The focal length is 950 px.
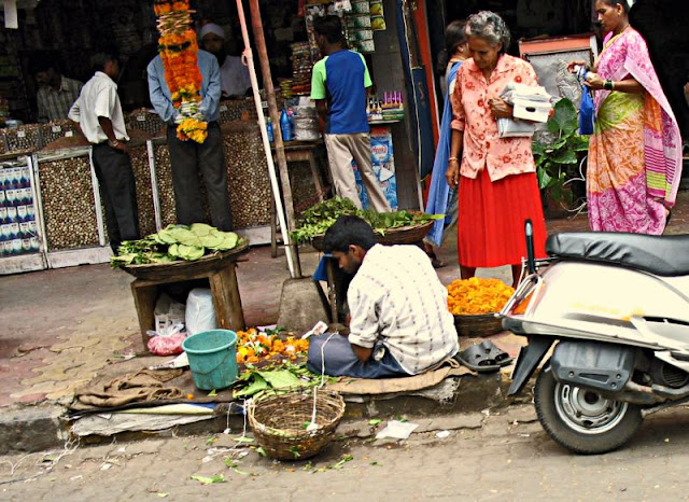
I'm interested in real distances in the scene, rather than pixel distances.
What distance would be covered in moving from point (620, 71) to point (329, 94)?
10.2ft

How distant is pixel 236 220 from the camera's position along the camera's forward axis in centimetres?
980

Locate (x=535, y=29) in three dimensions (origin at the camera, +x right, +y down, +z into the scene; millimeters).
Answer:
(2216, -2565, 10969)

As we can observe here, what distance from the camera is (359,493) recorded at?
4512 mm

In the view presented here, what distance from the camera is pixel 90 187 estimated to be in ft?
32.2

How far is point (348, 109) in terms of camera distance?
8.52 m

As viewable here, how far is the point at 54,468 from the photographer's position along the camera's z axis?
212 inches

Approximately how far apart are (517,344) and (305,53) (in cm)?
442

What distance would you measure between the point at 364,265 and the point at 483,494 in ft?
4.77

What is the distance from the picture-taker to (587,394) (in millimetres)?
4578

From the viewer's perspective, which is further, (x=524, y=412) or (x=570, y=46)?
(x=570, y=46)

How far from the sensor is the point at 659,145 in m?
6.16

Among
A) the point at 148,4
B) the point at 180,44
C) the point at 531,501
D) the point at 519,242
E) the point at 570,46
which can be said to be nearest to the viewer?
the point at 531,501

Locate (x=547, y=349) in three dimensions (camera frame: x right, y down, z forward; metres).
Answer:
(0.99, 0.48, 4.60)

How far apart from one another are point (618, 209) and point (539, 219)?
0.53 m

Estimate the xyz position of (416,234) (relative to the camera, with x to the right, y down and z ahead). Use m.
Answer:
(0.49, -0.11, 6.47)

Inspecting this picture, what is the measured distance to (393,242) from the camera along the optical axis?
6.39 metres

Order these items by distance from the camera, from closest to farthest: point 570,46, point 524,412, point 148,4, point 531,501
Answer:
point 531,501 < point 524,412 < point 570,46 < point 148,4

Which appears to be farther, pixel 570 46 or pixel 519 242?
pixel 570 46

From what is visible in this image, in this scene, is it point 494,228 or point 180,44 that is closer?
point 494,228

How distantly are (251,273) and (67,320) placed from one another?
5.76 ft

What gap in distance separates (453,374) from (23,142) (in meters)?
6.15

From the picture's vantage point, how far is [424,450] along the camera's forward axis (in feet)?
16.6
